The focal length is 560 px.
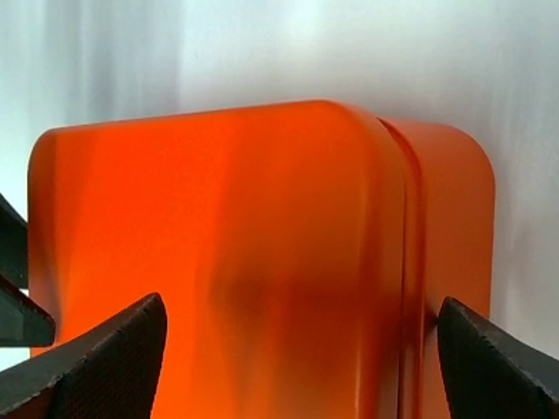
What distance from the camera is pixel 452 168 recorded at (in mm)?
153

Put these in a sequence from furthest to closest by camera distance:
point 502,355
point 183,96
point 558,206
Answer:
point 183,96 > point 558,206 > point 502,355

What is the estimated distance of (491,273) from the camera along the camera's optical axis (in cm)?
17.6

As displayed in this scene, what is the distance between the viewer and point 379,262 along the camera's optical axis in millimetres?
131

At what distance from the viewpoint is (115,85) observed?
11.93 inches

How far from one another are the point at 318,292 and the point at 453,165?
53 mm

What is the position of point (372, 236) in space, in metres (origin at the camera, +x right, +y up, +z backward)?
(0.022, -0.006, -0.130)

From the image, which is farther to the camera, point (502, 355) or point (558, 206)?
point (558, 206)

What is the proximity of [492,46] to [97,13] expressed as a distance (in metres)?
0.216

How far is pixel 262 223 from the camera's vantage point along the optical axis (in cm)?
15.2

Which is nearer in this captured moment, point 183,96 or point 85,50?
point 183,96

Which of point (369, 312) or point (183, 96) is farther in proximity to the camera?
point (183, 96)

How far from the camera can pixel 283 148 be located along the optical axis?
0.146 m

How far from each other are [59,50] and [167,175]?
199 mm

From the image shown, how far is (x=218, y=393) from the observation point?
0.164 metres

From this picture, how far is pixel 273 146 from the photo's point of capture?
0.148 meters

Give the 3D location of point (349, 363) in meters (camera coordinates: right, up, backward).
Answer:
(0.017, -0.038, -0.133)

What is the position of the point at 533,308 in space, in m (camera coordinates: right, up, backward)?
(0.081, -0.031, -0.172)

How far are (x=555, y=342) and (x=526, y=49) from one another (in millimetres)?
91

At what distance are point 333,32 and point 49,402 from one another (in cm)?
17.0

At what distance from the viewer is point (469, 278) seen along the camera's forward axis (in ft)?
0.528

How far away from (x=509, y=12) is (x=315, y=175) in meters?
0.087

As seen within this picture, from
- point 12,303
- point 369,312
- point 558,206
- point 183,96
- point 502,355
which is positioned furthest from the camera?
point 183,96
